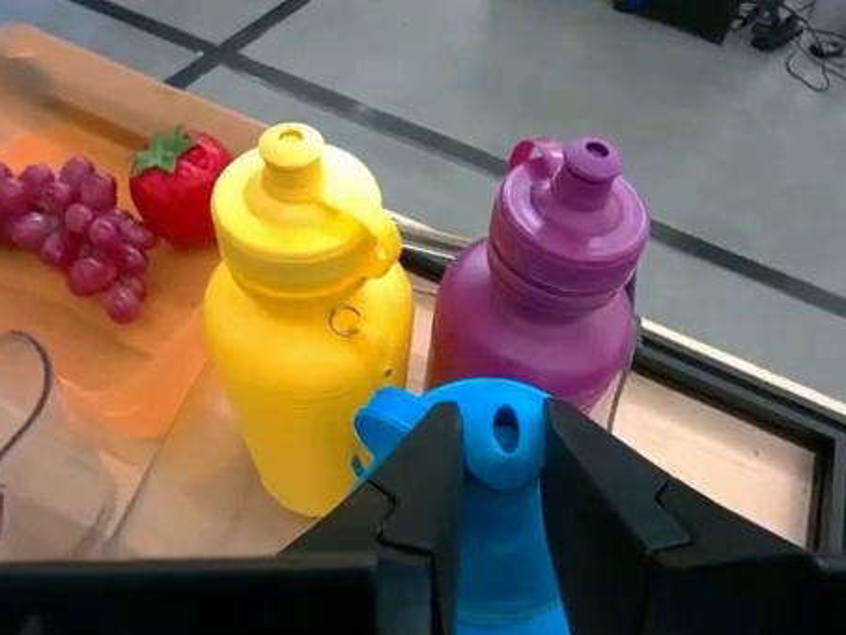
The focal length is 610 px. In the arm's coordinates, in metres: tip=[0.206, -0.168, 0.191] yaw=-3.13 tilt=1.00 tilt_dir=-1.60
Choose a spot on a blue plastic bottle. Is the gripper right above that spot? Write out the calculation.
Blue plastic bottle: pixel (514, 632)
Spot straight below the gripper: (513, 435)
Gap right in the image: about 0.003 m
Gap up in the image: about -0.028 m
Image right, in the arm's axes = (cos(yaw), sin(yaw)) = (cos(-3.13), sin(-3.13)) = (-1.000, -0.012)
Image up, in the arm's axes = (-sin(yaw), cos(yaw)) = (0.012, -1.000)
Move = gap right * image right + gap up * image up = 0.003 * (-1.000, -0.012) + (-0.028) * (0.012, -1.000) = (-0.003, 0.028) m
Target = tip + move = (0.206, -0.168) + (-0.003, 0.028) = (0.203, -0.140) m
Length of the move = sqrt((-0.003)^2 + 0.028^2) = 0.028 m
Lined up (within 0.02 m)? 0.028 >= 0.02, so no
